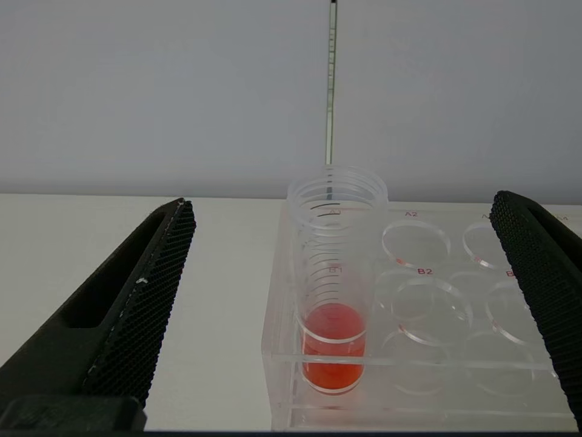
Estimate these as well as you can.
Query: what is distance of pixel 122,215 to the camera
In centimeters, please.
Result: 30.6
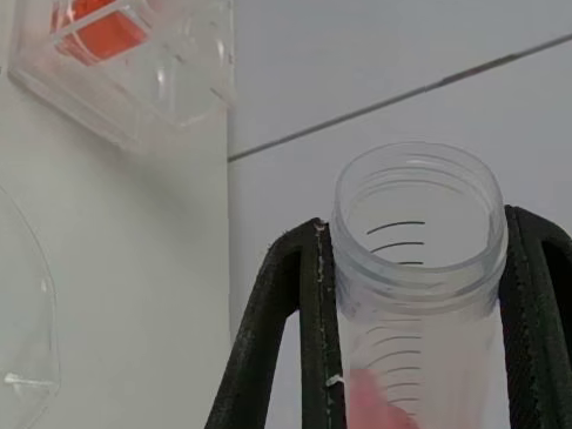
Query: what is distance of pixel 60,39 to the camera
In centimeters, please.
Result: 35.0
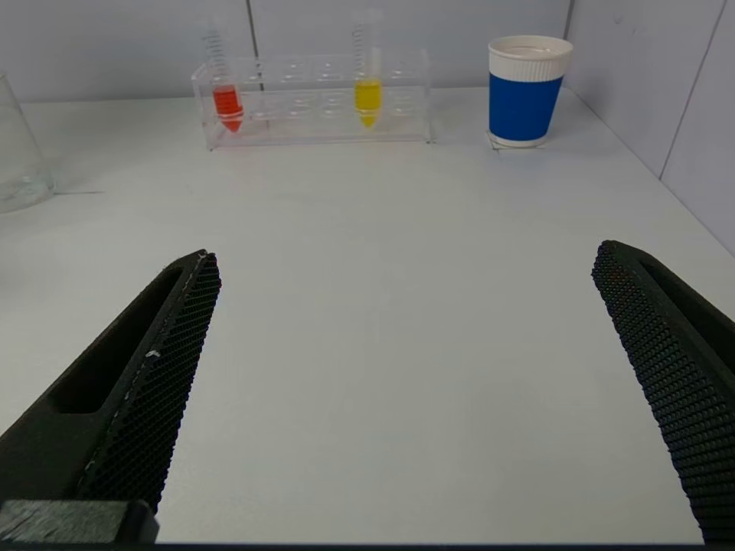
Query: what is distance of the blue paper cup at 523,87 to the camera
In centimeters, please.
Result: 46.0
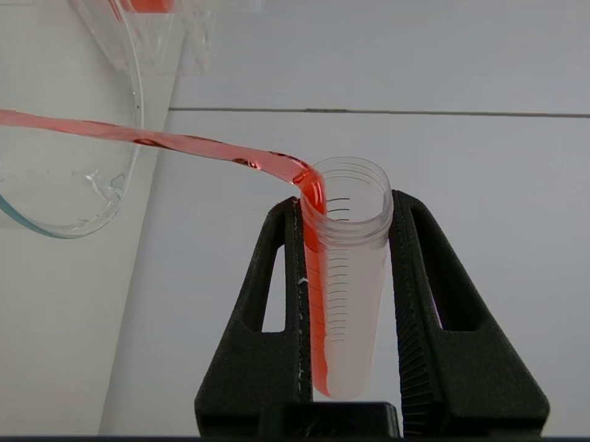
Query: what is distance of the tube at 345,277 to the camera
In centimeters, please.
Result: 16.2
